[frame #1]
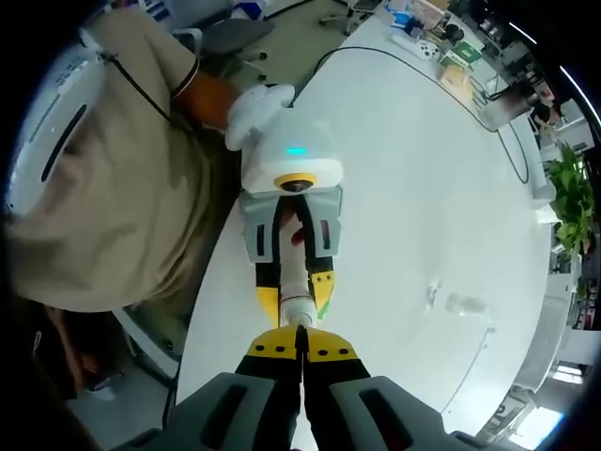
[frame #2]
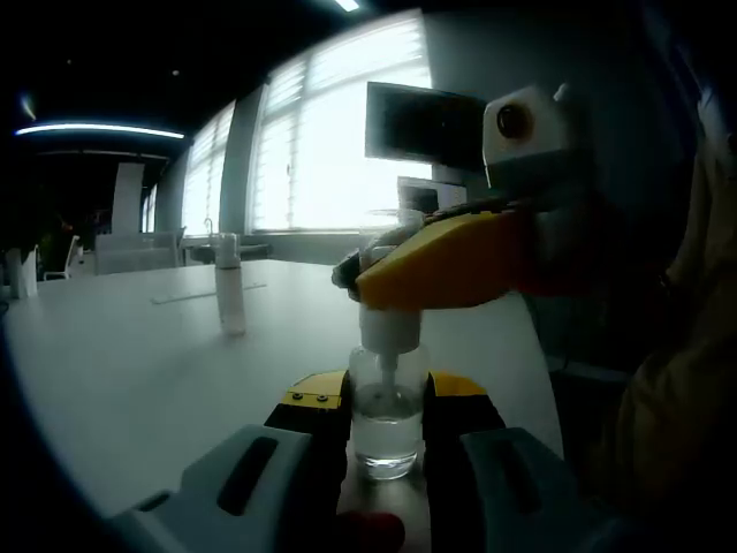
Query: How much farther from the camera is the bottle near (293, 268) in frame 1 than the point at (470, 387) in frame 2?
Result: 13.9 centimeters
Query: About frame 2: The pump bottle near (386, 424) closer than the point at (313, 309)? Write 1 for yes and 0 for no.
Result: 1
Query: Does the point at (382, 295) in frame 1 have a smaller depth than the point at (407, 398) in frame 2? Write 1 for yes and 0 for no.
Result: 0
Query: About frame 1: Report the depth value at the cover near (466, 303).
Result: 18.9 centimeters
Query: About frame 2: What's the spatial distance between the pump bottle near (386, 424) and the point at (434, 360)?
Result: 14.5 centimeters
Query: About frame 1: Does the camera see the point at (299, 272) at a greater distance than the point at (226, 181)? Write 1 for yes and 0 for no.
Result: 0
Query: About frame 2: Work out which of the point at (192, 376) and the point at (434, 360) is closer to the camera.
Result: the point at (192, 376)
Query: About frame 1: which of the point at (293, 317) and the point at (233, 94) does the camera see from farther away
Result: the point at (233, 94)
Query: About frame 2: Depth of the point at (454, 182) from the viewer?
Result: 105.5 centimeters
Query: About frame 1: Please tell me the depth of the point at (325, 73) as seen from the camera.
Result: 27.2 centimeters
